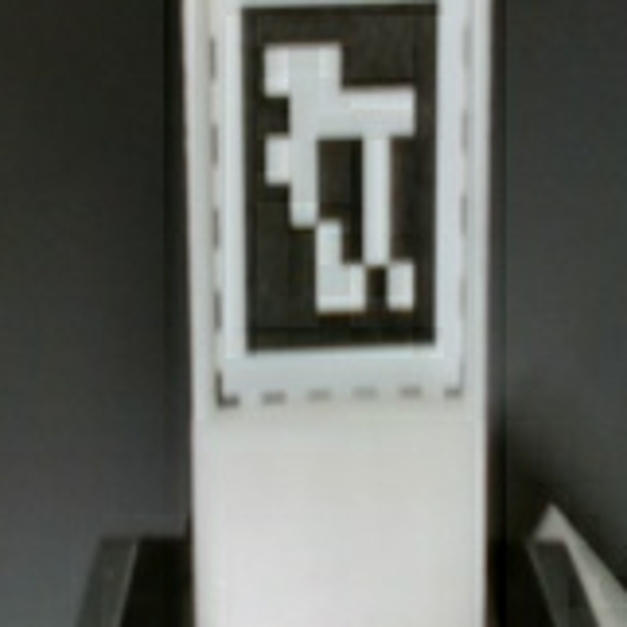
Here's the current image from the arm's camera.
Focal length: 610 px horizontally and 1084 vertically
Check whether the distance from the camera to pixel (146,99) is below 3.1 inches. no
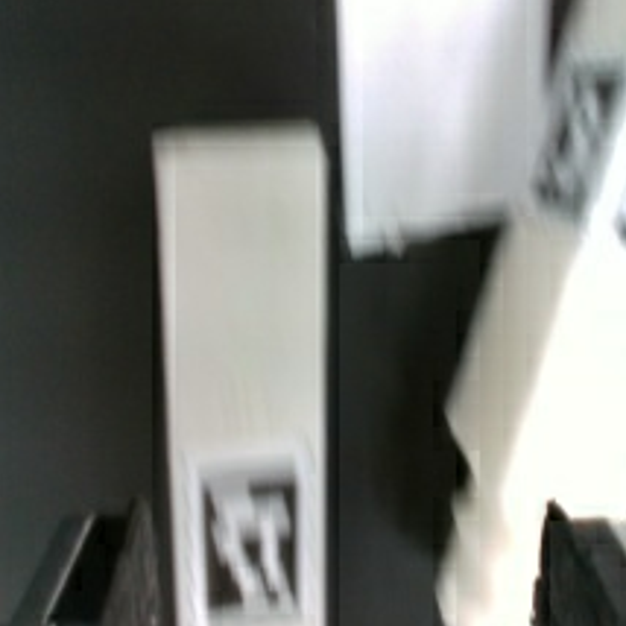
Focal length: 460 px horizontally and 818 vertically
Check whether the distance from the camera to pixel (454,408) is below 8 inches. yes
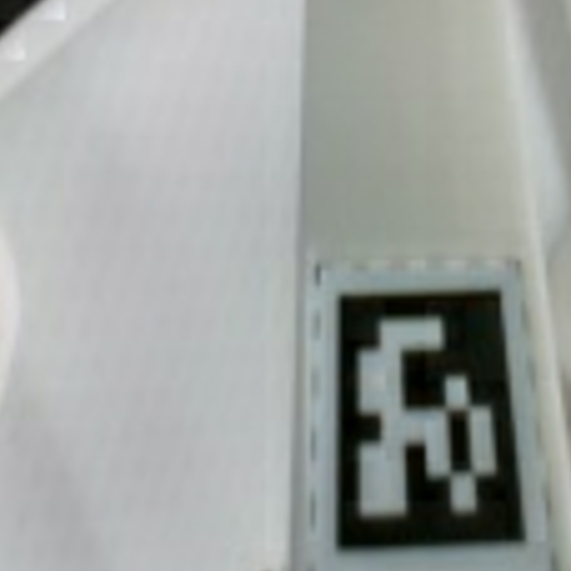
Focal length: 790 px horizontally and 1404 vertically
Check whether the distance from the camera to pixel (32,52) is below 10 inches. yes
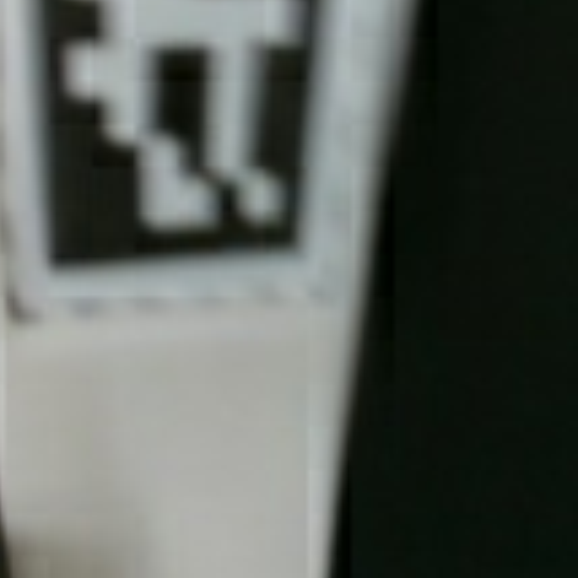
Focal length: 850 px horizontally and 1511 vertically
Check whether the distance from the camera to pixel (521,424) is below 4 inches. no
